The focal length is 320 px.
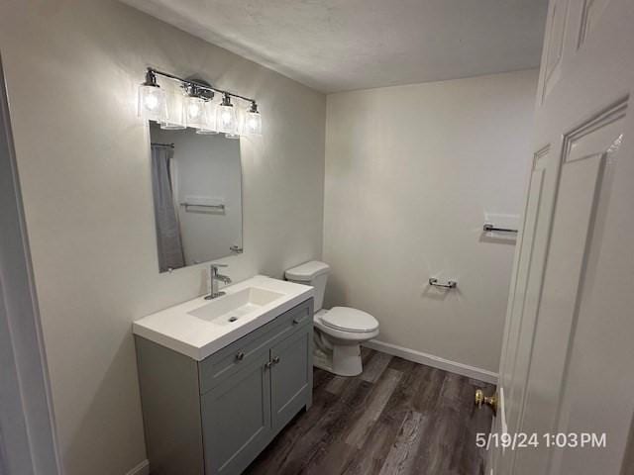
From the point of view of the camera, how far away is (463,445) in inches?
75.4

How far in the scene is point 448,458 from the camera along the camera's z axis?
6.00 ft

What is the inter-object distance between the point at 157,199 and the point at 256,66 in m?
1.12

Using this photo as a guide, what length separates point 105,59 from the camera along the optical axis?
133 cm

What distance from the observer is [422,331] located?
272 cm

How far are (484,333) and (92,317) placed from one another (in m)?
2.56

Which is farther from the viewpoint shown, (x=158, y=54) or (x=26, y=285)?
(x=158, y=54)

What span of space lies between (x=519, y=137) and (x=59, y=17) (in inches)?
101

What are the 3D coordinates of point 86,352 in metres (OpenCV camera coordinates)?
(-1.01, 0.50, 1.39)

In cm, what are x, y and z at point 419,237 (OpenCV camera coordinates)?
(84, 0, 261)

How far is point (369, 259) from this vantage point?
9.46ft

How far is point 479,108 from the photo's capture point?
7.47 feet

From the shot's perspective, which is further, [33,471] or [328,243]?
[328,243]

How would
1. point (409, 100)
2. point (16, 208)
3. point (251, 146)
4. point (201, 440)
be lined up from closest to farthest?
point (16, 208) → point (201, 440) → point (251, 146) → point (409, 100)

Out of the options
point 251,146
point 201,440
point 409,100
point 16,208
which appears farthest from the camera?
point 409,100

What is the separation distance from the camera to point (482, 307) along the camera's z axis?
2.45 meters

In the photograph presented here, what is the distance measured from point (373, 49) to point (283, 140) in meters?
0.87

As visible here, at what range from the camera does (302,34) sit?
1.66 m

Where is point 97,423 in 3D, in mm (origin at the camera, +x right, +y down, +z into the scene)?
(-1006, 852, 1454)

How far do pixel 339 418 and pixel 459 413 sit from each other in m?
0.83

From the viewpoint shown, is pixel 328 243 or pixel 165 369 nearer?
pixel 165 369

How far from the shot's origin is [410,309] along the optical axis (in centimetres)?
275

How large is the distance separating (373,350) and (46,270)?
252 centimetres
